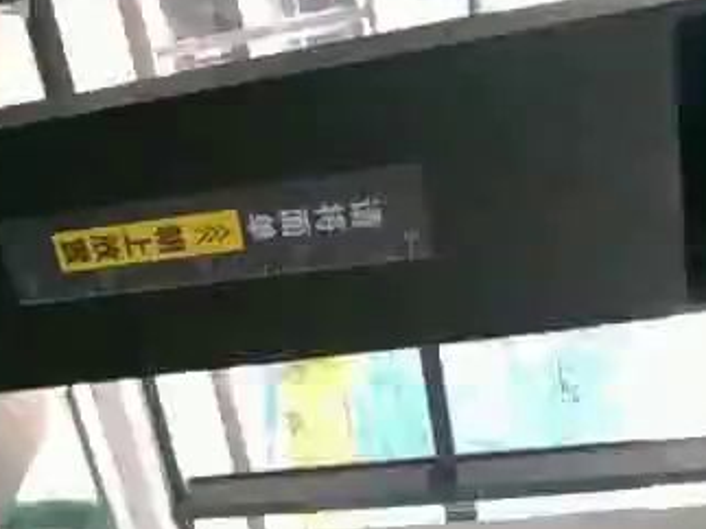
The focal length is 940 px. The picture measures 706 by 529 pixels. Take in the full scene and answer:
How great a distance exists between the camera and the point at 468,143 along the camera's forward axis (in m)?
0.433

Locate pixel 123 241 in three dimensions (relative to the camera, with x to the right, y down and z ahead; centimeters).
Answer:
(-11.4, -1.1, 45.5)

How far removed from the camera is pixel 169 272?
1.519ft

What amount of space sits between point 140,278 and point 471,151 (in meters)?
0.170

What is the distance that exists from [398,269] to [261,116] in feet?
0.325

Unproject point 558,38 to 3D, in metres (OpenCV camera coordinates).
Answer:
(0.083, -0.095, 0.412)

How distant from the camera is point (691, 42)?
0.413 metres

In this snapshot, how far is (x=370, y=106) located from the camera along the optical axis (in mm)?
424

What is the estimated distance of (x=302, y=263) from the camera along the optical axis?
1.510 feet

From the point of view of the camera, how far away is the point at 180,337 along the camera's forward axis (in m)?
0.479

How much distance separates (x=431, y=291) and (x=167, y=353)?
0.137 meters

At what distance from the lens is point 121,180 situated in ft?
1.446

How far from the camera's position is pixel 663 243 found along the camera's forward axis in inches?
17.91

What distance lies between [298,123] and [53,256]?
144 millimetres

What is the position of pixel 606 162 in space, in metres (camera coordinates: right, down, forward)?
(0.106, -0.045, 0.437)

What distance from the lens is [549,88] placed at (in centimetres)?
42.2
